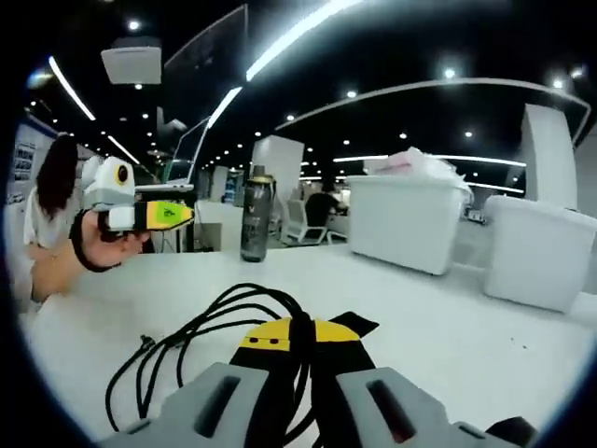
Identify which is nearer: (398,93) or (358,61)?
(358,61)

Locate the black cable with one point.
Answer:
(201, 331)

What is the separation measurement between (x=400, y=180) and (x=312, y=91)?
3.213 metres

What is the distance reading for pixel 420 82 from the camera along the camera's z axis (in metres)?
1.741

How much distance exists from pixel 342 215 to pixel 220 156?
4133 mm

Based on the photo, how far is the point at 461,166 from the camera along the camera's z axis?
3661 mm

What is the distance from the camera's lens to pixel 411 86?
1881 mm

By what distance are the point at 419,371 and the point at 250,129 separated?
554.6 cm

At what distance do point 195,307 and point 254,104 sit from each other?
13.724ft

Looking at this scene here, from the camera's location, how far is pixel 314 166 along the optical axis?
5648mm

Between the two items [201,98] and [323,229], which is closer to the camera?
[201,98]

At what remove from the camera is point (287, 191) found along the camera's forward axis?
4.988 meters

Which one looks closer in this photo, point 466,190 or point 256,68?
point 466,190

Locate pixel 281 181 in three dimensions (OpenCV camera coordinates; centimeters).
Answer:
(-68.2, -107.6, 483.4)

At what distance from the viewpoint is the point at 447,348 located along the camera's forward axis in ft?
0.562

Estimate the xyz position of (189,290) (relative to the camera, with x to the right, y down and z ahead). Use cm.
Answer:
(-19.9, 11.2, 27.4)

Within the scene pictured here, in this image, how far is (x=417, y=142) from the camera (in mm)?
3820

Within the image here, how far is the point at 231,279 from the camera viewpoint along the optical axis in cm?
35.6
